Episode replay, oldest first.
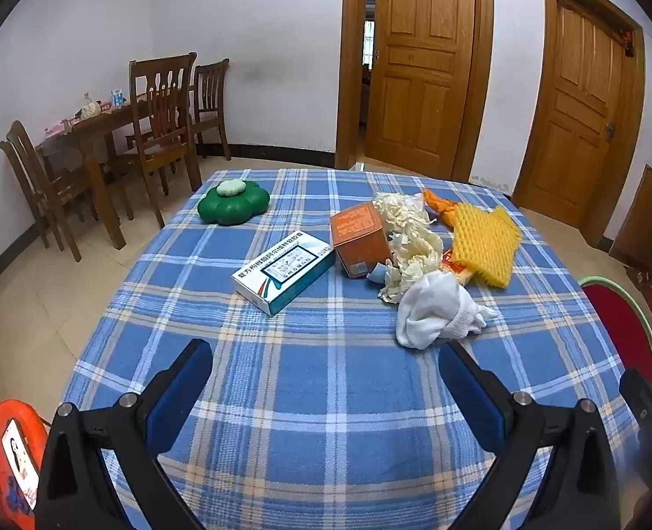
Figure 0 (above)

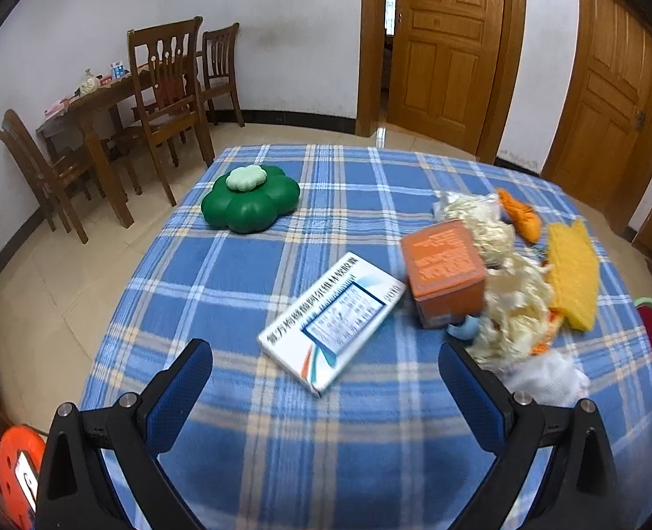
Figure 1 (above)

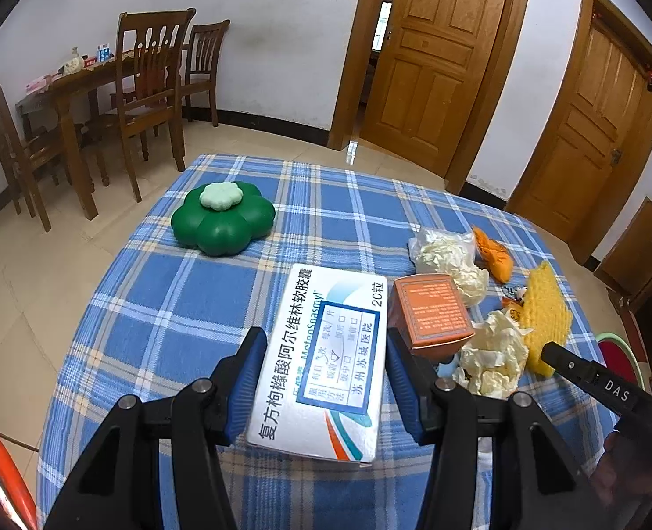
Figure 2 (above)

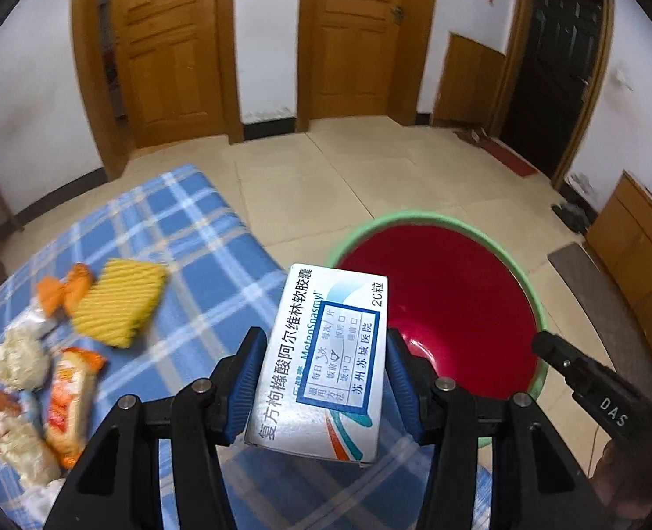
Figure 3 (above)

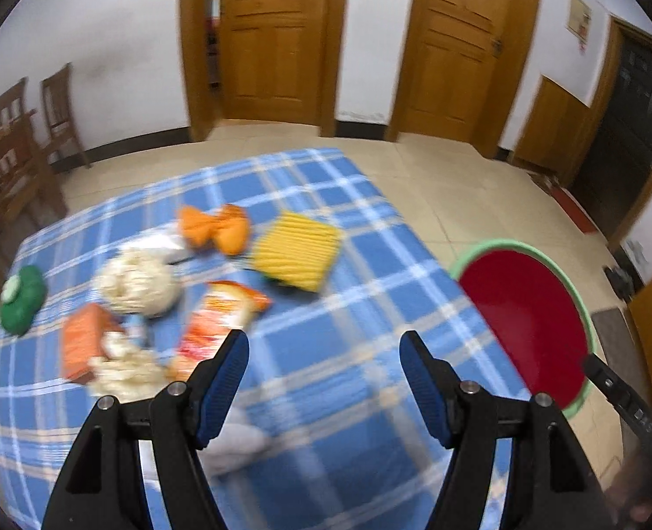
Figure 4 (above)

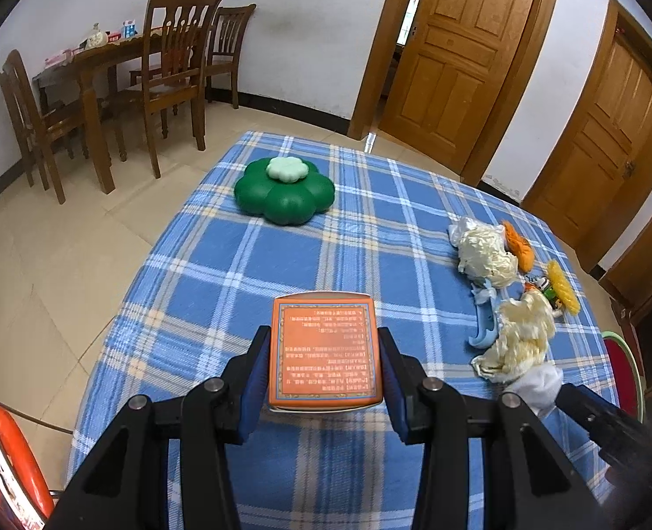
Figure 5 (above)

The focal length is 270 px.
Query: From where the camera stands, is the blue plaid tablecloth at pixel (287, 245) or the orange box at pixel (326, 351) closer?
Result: orange box
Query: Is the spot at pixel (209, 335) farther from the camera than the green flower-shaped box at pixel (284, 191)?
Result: no
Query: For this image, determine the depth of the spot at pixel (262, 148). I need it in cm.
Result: 32.5
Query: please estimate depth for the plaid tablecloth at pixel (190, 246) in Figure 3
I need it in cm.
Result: 22.5
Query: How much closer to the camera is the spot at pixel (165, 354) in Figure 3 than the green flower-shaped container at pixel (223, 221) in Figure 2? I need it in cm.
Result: 4.8
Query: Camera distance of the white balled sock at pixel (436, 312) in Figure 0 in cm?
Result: 17.4
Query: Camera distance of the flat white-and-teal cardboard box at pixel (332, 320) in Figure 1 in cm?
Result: 15.4
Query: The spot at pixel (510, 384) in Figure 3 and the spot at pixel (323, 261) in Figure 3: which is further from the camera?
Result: spot at pixel (323, 261) in Figure 3
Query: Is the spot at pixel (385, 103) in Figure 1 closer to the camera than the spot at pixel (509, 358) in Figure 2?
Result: no
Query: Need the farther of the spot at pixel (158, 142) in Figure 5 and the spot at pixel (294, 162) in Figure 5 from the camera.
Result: spot at pixel (158, 142) in Figure 5
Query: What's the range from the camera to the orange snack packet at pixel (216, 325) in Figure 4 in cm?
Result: 16.9
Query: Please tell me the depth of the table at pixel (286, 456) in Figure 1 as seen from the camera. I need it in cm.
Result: 11.8
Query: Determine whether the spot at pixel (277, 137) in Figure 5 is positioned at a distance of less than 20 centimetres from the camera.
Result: no
